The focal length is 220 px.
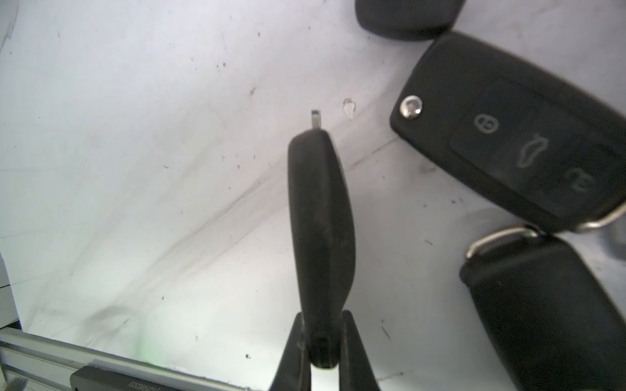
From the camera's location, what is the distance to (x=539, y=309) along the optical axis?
6.4cm

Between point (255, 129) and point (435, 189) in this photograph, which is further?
point (255, 129)

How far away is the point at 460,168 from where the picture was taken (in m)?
0.070

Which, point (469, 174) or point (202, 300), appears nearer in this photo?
point (469, 174)

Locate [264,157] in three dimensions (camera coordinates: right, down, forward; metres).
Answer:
(-0.026, -0.017, 0.105)

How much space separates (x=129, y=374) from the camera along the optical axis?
0.169 metres

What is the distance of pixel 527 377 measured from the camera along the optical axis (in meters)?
0.065

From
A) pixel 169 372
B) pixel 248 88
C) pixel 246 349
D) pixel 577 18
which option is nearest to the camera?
pixel 577 18

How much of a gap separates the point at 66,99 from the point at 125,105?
0.205 feet

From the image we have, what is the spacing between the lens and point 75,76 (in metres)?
0.146

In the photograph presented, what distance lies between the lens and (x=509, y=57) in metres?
0.062

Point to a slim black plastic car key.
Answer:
(320, 220)

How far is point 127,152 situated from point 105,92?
3.8 cm

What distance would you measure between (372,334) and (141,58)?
0.181m

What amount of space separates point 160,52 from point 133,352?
0.197 metres

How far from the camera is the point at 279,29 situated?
0.094m

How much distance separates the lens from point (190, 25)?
0.359 ft

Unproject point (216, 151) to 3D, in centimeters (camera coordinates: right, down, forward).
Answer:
(-5.3, -2.1, 11.4)
